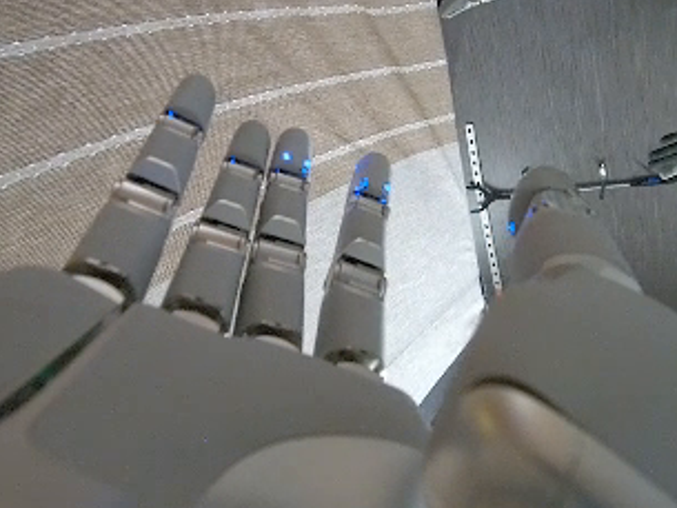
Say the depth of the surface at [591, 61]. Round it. 92 in
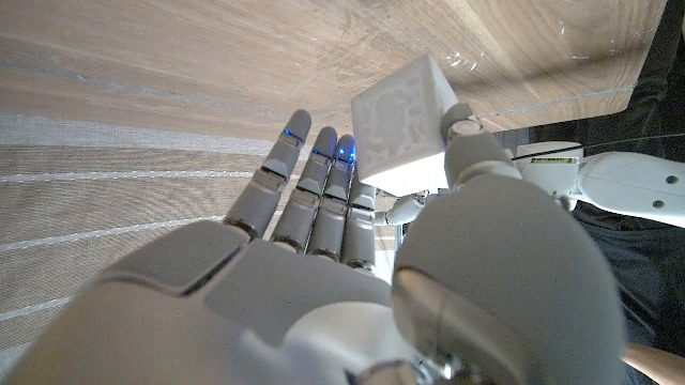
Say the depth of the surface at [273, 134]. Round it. 25 in
